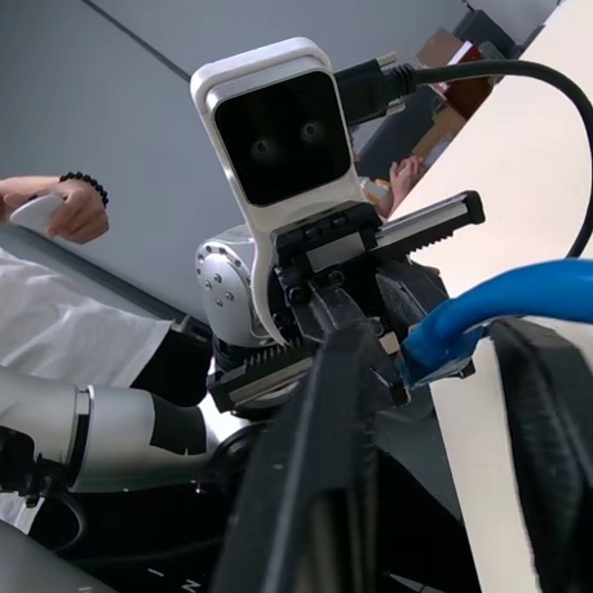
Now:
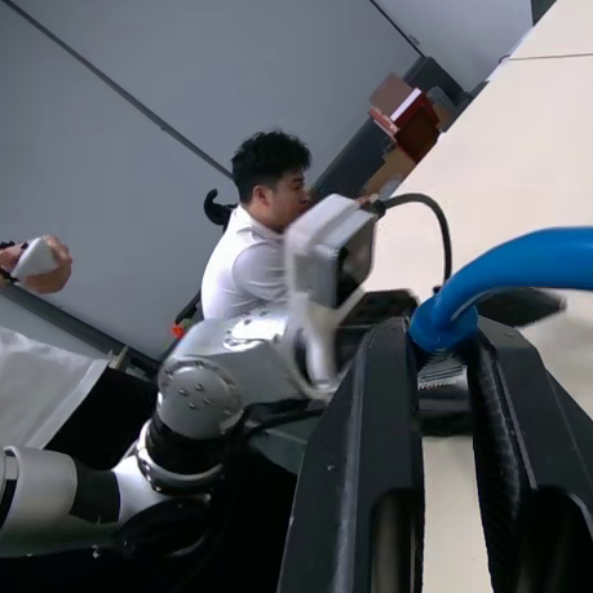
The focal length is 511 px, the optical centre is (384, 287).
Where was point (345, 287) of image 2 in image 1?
moved
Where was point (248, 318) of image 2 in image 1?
moved
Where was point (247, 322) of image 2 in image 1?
moved
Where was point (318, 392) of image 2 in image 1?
hidden
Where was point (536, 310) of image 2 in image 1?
out of view
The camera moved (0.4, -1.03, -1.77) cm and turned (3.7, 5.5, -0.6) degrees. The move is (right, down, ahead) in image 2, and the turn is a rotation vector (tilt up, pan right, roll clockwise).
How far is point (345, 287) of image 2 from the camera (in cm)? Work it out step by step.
Match in image 1: it moved, so can't triangulate
Depth by eye ≈ 26.2 cm
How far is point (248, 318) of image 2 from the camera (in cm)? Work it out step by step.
Match in image 1: it moved, so can't triangulate
Depth by eye ≈ 32.5 cm
